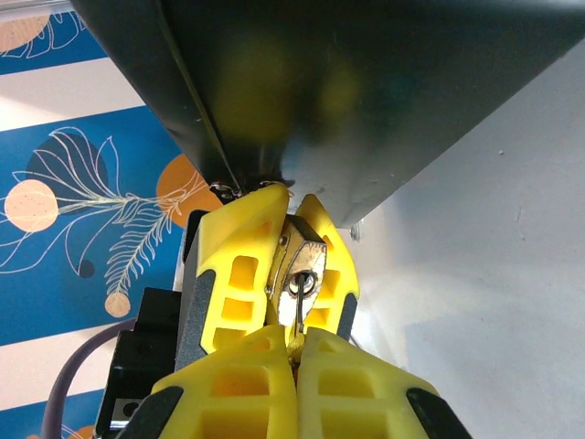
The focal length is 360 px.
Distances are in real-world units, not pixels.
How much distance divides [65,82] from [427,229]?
2.513 feet

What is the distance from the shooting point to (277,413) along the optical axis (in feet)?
0.187

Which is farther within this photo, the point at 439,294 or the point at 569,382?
the point at 439,294

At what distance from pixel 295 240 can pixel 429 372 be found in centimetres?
23.8

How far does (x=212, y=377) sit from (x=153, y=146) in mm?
720

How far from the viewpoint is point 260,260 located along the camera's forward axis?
11.7 cm

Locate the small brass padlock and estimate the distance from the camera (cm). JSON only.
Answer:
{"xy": [309, 254], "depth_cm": 10.9}

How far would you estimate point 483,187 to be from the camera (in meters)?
0.167

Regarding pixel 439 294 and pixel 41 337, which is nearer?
pixel 439 294

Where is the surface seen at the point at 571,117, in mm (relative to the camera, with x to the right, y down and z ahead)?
(90, -33, 114)

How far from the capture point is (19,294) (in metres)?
0.700

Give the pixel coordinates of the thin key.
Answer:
(299, 315)

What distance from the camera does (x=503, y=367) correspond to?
17.9cm

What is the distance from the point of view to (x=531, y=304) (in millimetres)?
149

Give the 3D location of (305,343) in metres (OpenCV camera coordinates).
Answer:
(0.003, 0.028, 0.082)

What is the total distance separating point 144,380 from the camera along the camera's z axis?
0.139 meters

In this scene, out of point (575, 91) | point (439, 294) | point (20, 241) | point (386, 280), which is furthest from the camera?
point (20, 241)

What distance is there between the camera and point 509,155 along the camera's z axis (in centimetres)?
14.5

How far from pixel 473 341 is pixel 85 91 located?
790mm
